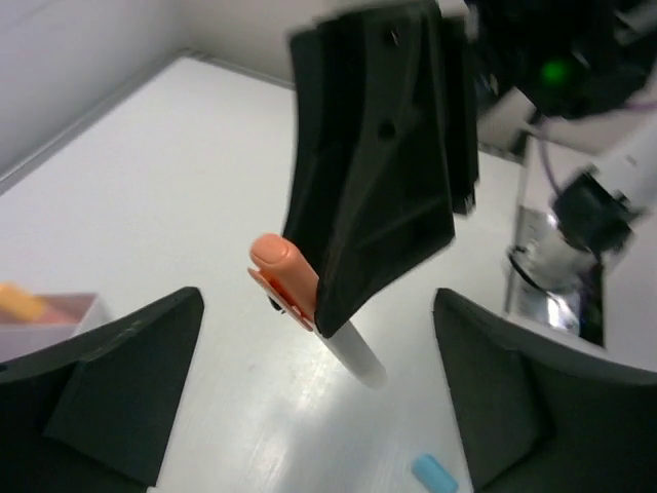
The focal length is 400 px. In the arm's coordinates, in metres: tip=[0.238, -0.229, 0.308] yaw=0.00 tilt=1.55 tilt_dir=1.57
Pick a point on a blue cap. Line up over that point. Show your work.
Blue cap: at (429, 472)
Spot straight below the gripper: (313, 313)
Gap right in the image ≈ 0.128 m
Gap up in the image ≈ -0.009 m
Image right, in the arm's axes = (cos(yaw), sin(yaw)) = (cos(0.00), sin(0.00)) = (1.000, 0.000)
Image up, in the arm's axes = (-sin(yaw), cos(yaw)) = (0.000, 1.000)
Move = gap right × image right + gap up × image up = 0.128 × (1.000, 0.000) + (-0.009) × (0.000, 1.000) = (0.128, -0.009) m
New position = tip + move = (0.238, -0.229) + (0.128, -0.009) = (0.366, -0.238) m
Length of the move = √(0.128² + (-0.009)²) = 0.128 m
Lined up to begin with (within 0.02 m)? 0.128 ≥ 0.02, so no
